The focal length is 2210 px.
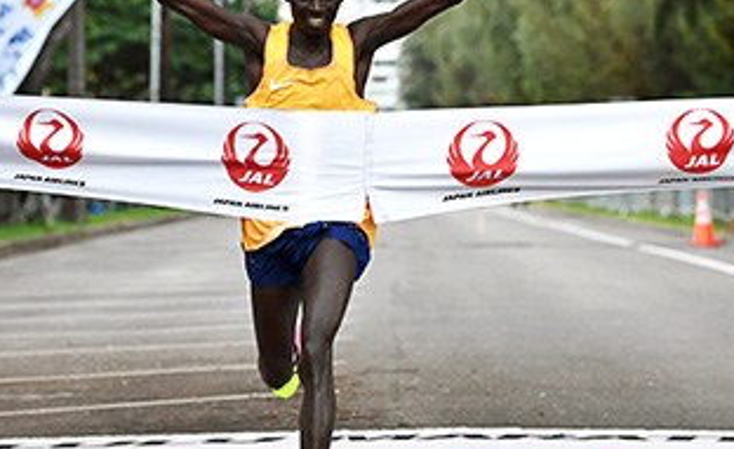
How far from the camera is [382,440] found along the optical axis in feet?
35.4

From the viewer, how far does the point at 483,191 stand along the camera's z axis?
28.2ft

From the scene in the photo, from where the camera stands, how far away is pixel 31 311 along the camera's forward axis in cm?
2190

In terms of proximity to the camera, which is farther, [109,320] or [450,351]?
[109,320]

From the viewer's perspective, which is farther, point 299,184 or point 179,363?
point 179,363

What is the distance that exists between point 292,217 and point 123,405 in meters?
5.18

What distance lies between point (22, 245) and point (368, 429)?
28.0 metres

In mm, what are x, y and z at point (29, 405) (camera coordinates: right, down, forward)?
(-1995, 1070, 12984)

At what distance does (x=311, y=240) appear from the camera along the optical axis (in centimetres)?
786

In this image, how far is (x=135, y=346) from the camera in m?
17.2

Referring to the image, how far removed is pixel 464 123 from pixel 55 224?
4122 cm

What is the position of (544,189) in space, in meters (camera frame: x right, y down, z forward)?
(0.70, -0.14, 8.72)

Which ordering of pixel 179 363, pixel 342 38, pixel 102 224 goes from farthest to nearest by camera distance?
pixel 102 224, pixel 179 363, pixel 342 38

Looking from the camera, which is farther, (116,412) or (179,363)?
(179,363)

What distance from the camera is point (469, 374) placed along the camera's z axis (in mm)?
14348

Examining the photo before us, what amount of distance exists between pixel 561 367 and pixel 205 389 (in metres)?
2.52

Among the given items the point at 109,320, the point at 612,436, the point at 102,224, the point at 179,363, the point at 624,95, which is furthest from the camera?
the point at 624,95

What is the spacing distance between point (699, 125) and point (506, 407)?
12.9ft

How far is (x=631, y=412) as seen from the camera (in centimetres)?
1207

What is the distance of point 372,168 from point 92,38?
6462 centimetres

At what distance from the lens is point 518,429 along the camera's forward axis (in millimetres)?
11263

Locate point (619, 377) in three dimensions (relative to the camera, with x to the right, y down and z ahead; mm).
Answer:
(1610, 974, 14080)

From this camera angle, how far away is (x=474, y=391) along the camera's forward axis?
43.6ft
